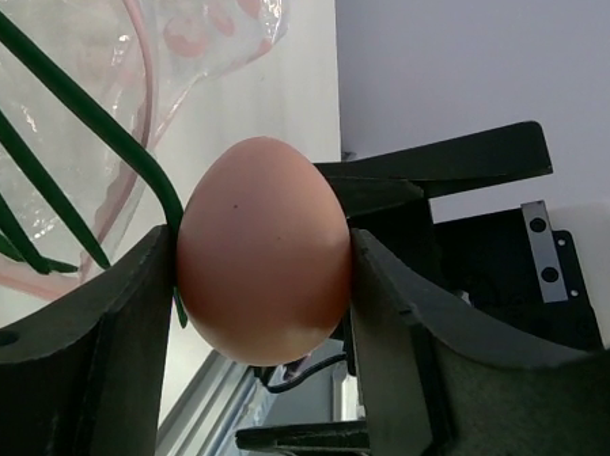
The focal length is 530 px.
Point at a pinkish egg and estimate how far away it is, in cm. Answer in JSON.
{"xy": [264, 255], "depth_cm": 12.0}
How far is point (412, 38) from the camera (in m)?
0.717
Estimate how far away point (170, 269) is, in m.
0.128
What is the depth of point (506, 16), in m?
0.659
